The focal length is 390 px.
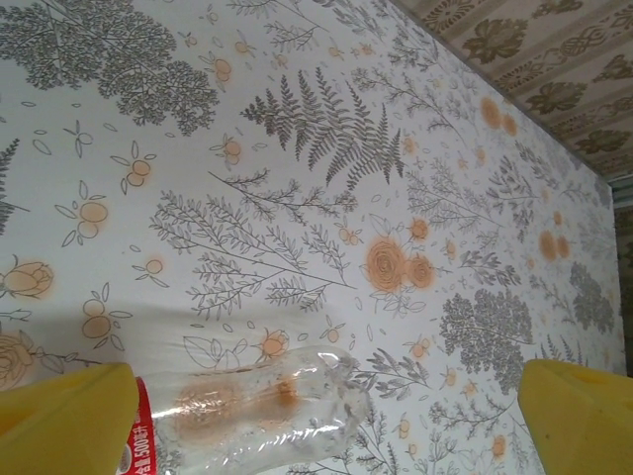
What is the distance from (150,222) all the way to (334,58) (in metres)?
0.211

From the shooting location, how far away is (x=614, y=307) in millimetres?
565

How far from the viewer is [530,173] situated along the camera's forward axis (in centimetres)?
49.0

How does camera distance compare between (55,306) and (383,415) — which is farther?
(383,415)

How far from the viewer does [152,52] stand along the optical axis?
24.2 centimetres

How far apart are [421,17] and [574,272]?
14.99 inches

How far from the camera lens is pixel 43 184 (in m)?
0.197

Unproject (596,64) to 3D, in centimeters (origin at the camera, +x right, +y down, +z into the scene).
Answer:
(33.7, -21.1, 46.5)

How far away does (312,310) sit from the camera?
0.902 feet

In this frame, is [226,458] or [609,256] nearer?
[226,458]

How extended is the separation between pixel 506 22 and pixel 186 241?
428mm

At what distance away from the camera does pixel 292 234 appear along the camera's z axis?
277 millimetres

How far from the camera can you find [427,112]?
39.1cm

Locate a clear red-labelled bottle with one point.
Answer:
[258, 410]

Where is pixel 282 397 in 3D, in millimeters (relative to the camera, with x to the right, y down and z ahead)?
(-24, 104, 250)

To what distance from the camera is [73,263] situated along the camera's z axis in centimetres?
19.9

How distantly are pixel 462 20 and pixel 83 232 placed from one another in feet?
1.460
